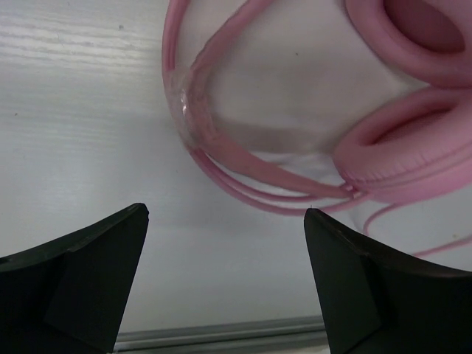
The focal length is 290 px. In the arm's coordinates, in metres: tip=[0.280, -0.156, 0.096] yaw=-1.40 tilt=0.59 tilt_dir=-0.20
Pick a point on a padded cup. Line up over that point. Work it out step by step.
Padded cup: pixel (413, 151)
Spot straight below the gripper: (205, 169)
Error right in the image ≈ 0.107 m
Error up in the image ≈ 0.027 m
Image right, in the arm's axes = (cos(yaw), sin(yaw)) = (cos(-1.40), sin(-1.40)) = (0.170, -0.985)
Image up, in the arm's axes = (-sin(yaw), cos(yaw)) = (0.985, 0.170)
Move = error right · image right + error up · image up = 0.107 · (0.170, -0.985) + 0.027 · (0.985, 0.170) = (0.045, -0.101) m
New position = tip + move = (0.280, -0.156) + (0.045, -0.101) = (0.325, -0.257) m
Distance to move = √(0.045² + (-0.101)²) = 0.111 m
Already lined up (within 0.02 m)? 0.111 ≥ 0.02, so no
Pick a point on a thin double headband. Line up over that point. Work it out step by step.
Thin double headband: pixel (248, 164)
Spot straight below the gripper: (205, 169)
Error right in the image ≈ 0.024 m
Error up in the image ≈ 0.012 m
Image right, in the arm's axes = (cos(yaw), sin(yaw)) = (cos(-1.40), sin(-1.40)) = (0.170, -0.985)
Image up, in the arm's axes = (-sin(yaw), cos(yaw)) = (0.985, 0.170)
Move = error right · image right + error up · image up = 0.024 · (0.170, -0.985) + 0.012 · (0.985, 0.170) = (0.016, -0.022) m
New position = tip + move = (0.280, -0.156) + (0.016, -0.022) = (0.296, -0.178) m
Distance to move = √(0.016² + (-0.022)²) = 0.027 m
Already lined up (within 0.02 m)? 0.027 ≥ 0.02, so no
